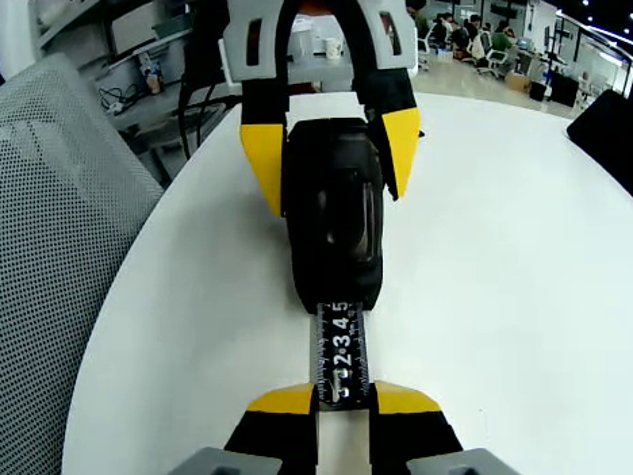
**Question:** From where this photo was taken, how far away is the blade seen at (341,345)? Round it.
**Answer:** I'd estimate 13 centimetres.

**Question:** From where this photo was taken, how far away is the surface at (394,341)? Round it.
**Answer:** I'd estimate 14 centimetres.

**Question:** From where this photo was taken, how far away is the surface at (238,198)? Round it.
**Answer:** I'd estimate 24 centimetres.

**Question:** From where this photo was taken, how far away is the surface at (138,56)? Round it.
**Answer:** I'd estimate 93 centimetres.

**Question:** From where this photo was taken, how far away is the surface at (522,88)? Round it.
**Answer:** I'd estimate 296 centimetres.

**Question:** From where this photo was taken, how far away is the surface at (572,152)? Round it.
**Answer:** I'd estimate 29 centimetres.

